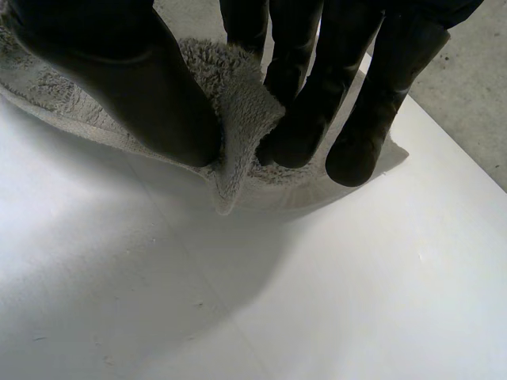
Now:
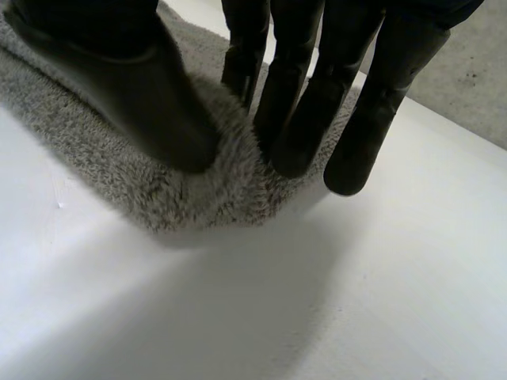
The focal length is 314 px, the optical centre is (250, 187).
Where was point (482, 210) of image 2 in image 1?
[372, 188]
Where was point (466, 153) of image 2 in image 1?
[401, 134]
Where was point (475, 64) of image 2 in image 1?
[451, 46]
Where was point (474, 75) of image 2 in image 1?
[446, 58]
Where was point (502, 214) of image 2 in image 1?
[392, 195]
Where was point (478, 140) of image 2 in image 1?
[428, 124]
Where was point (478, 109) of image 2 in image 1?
[441, 94]
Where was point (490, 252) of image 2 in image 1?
[350, 224]
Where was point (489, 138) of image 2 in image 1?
[443, 125]
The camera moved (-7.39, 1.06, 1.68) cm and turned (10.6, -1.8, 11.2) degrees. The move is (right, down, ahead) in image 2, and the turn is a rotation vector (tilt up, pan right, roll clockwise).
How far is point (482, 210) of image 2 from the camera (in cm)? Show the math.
Match in image 1: (372, 188)
Lens distortion: small
Corrected for the turn = (372, 188) rotated by (-10.6, 1.8, -11.2) degrees = (388, 221)
Parallax in x = 388 - 482 = -94 px
Pixels from centre = 388 - 250 = 138 px
Depth = (focal length · move right - pixels from centre · move ahead) / parallax = (314 · (-7.39) - 138 · 1.68) / (-94) = (-2320.46 - 231.84) / (-94) = -2552.3 / (-94) = 27.2 cm
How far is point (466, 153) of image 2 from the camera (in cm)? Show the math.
Match in image 1: (401, 134)
Lens distortion: small
Corrected for the turn = (401, 134) rotated by (-10.6, 1.8, -11.2) degrees = (402, 163)
Parallax in x = 402 - 466 = -64 px
Pixels from centre = 402 - 250 = 152 px
Depth = (focal length · move right - pixels from centre · move ahead) / parallax = (314 · (-7.39) - 152 · 1.68) / (-64) = (-2320.46 - 255.36) / (-64) = -2575.82 / (-64) = 40.2 cm
